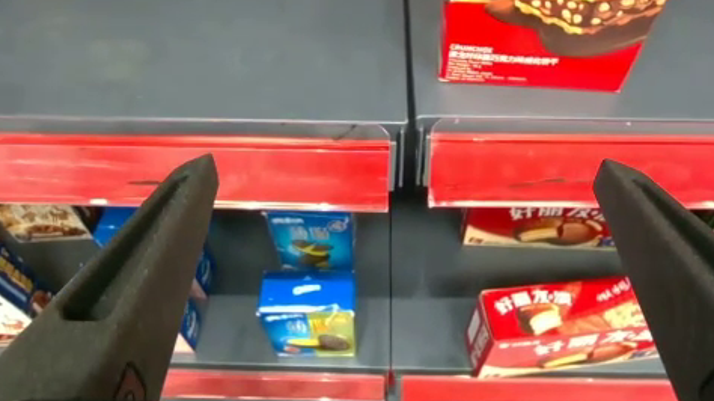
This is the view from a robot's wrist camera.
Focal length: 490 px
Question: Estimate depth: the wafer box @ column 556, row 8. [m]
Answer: 0.219 m

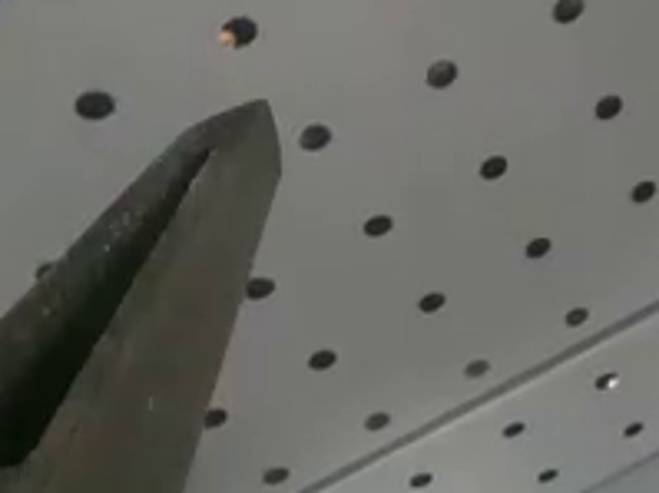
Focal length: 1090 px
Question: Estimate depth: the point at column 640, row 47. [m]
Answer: 0.194 m

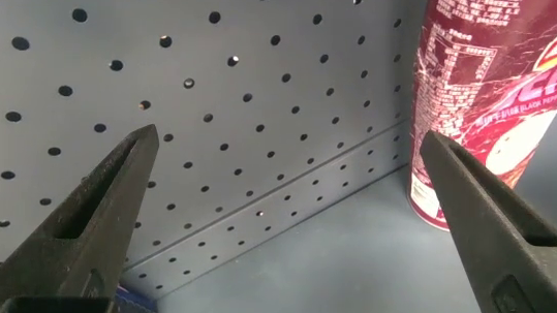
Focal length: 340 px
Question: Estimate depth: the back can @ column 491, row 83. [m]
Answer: 0.158 m

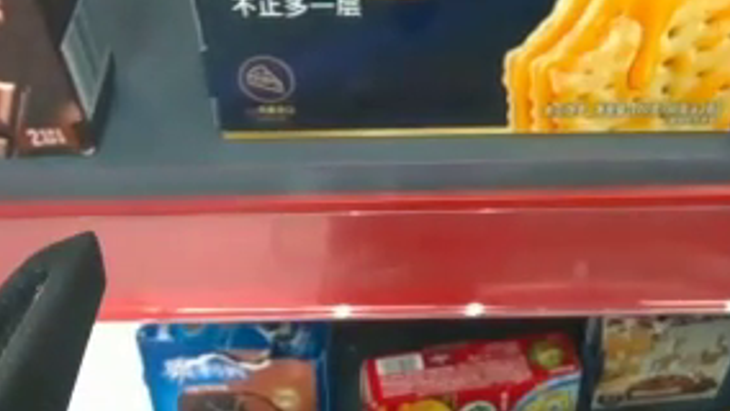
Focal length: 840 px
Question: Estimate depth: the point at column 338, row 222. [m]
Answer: 0.249 m

